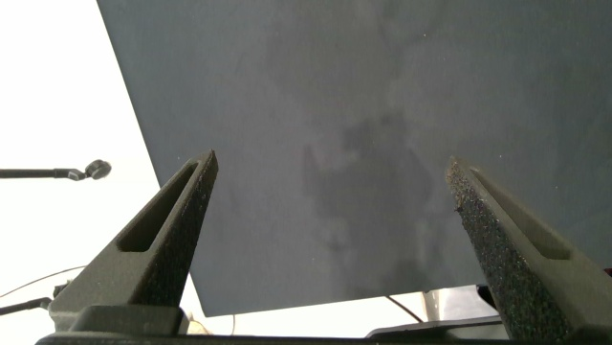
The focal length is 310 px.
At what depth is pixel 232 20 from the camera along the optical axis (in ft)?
1.038

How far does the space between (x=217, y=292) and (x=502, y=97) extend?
0.376m

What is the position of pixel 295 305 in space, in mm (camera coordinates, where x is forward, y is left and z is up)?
(365, 13, -156)

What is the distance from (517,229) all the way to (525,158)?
251 millimetres

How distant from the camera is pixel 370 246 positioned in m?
0.334

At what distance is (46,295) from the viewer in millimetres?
1452

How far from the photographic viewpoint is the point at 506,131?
28.7cm

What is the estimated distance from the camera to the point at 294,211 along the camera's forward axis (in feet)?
1.128

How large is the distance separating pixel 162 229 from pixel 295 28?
27.5 centimetres

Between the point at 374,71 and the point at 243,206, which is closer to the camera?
the point at 374,71

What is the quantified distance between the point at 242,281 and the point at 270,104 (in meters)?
0.210

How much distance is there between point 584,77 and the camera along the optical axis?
26.7 cm

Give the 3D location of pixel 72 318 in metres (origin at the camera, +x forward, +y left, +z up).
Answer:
(0.065, 0.049, -0.031)

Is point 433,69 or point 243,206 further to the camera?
point 243,206

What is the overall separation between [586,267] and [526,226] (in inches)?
0.72

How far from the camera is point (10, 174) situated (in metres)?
1.137

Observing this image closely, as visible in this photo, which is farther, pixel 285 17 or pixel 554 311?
pixel 285 17

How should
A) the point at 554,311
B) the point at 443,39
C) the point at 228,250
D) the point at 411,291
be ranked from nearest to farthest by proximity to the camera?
the point at 554,311, the point at 443,39, the point at 411,291, the point at 228,250

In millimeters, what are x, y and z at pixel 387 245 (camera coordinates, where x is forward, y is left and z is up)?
(330, -87, -78)

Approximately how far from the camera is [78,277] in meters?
0.071

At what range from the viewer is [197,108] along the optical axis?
1.122 feet

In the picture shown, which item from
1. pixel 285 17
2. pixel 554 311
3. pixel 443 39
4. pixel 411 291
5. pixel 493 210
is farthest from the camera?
pixel 411 291

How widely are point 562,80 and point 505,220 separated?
0.870ft
